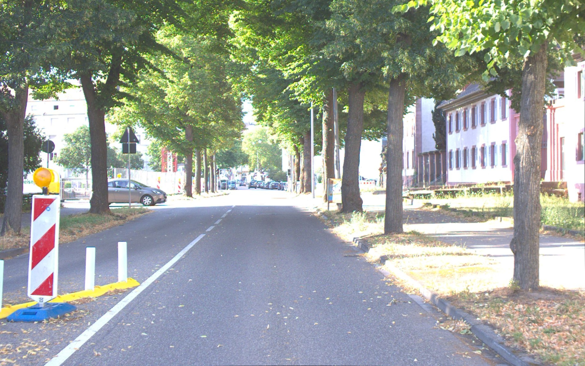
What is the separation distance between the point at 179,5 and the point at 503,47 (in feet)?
71.7

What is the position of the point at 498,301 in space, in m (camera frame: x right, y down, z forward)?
(2.28, 1.33, 11.47)

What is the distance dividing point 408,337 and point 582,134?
43972 mm

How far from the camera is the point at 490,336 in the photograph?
958 cm

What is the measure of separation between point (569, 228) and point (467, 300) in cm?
1183

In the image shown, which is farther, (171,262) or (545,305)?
(171,262)

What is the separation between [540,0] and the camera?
1105 cm

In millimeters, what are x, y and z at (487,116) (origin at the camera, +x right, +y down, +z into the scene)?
(14100, -4427, 74525)

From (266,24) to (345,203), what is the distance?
285 inches

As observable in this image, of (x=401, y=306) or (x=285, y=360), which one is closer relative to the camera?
(x=285, y=360)

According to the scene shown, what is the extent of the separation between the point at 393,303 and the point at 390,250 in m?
6.61

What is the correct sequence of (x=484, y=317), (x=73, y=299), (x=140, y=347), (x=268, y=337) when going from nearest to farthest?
(x=140, y=347)
(x=268, y=337)
(x=484, y=317)
(x=73, y=299)

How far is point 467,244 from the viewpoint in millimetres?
20929

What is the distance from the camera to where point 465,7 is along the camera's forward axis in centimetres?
1172

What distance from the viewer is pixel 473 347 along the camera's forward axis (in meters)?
9.52

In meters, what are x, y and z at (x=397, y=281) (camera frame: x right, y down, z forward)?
(1.56, 1.49, 15.26)

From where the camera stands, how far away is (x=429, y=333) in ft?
33.6

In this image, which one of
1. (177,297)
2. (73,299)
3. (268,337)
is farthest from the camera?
(177,297)

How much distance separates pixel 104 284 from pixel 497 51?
6419mm

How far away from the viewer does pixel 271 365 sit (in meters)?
8.47

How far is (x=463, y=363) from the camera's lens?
28.4ft

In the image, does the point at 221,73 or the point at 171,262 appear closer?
the point at 171,262

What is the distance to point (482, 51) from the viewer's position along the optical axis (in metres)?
11.8
